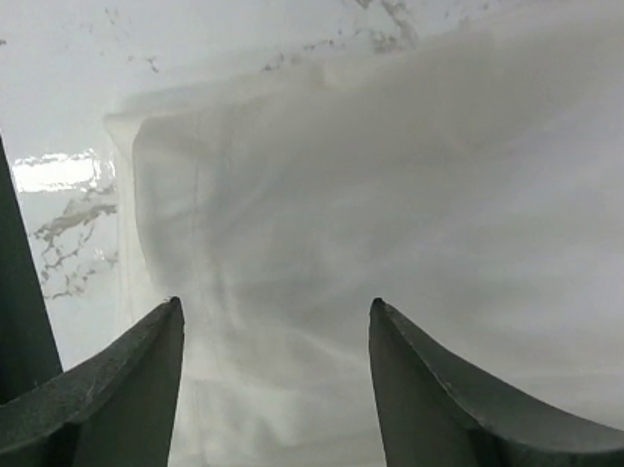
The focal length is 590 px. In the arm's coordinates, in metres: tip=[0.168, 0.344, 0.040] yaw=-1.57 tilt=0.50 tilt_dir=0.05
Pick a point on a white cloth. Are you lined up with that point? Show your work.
White cloth: at (543, 180)
Spot straight below the gripper: (278, 274)
Gap right in the picture ≈ 0.073 m
Gap up in the picture ≈ 0.030 m
Picture right, in the arm's axes = (cos(yaw), sin(yaw)) = (cos(-1.57), sin(-1.57)) = (0.001, -1.000)
Picture up, in the arm's axes = (-sin(yaw), cos(yaw)) = (1.000, 0.001)
Move = gap right × picture right + gap up × picture up = 0.073 × (0.001, -1.000) + 0.030 × (1.000, 0.001) = (0.030, -0.073) m
New position = tip + move = (0.168, 0.344) + (0.030, -0.073) = (0.198, 0.271) m
Distance to move = √(0.030² + (-0.073)²) = 0.079 m
Lined up (within 0.02 m)? 0.079 ≥ 0.02, so no
